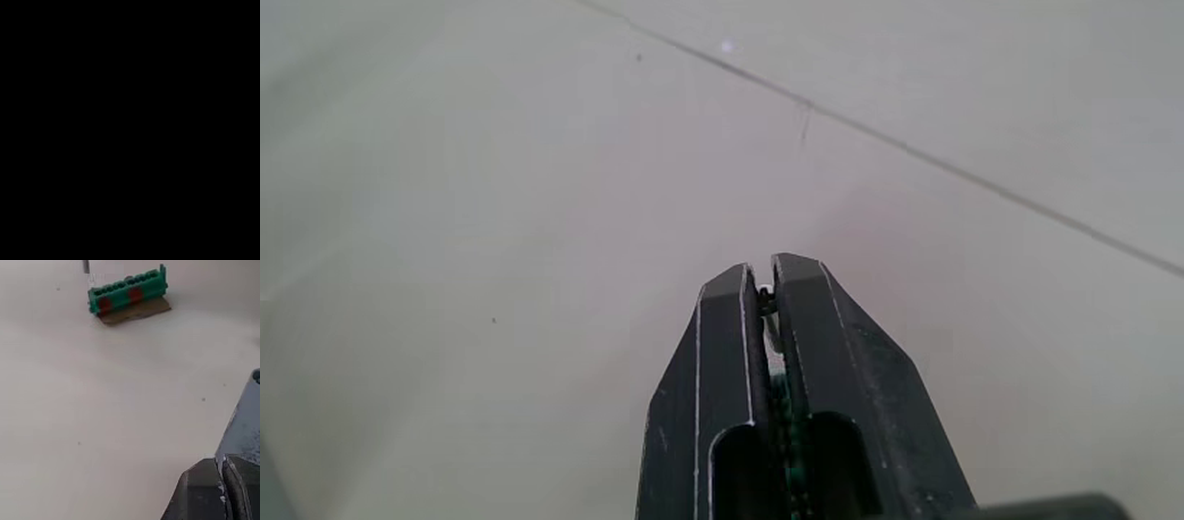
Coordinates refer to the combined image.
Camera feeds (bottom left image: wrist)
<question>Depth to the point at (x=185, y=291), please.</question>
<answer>Its depth is about 27.2 centimeters.</answer>
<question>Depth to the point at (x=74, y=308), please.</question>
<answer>Its depth is about 26.6 centimeters.</answer>
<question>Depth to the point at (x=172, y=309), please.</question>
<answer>Its depth is about 26.2 centimeters.</answer>
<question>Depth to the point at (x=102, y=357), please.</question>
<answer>Its depth is about 24.0 centimeters.</answer>
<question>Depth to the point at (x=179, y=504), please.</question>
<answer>Its depth is about 7.3 centimeters.</answer>
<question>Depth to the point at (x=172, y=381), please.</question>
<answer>Its depth is about 22.6 centimeters.</answer>
